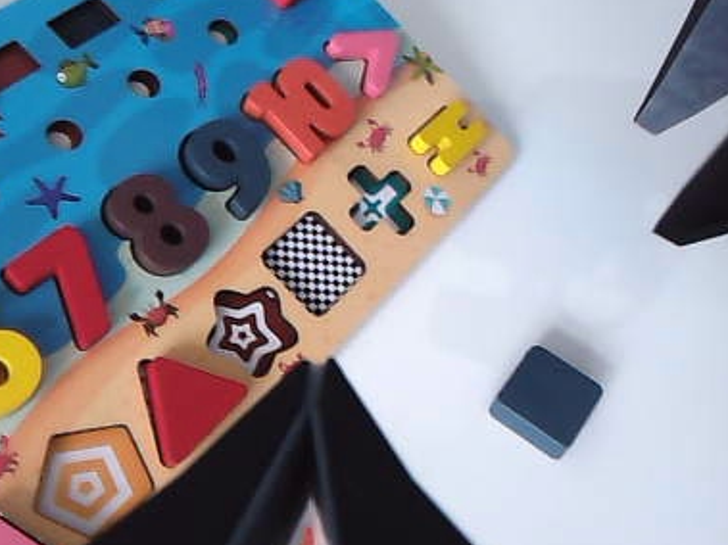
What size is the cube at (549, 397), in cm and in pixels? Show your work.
Real span ≈ 3.7 cm
Opposite edges: (522, 437), (573, 362)
Span in pixels = √((573 − 522)² + (437 − 362)²) = 91 px
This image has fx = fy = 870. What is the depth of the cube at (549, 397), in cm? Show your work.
Distance = focal length × real span / span in pixels = 870 × 3.7 / 91 = 35.4 cm
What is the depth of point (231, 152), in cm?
35.2
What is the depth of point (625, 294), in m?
0.394
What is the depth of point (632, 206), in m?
0.428
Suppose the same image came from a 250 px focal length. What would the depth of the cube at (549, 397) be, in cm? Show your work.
Distance = focal length × real span / span in pixels = 250 × 3.7 / 91 = 10.2 cm
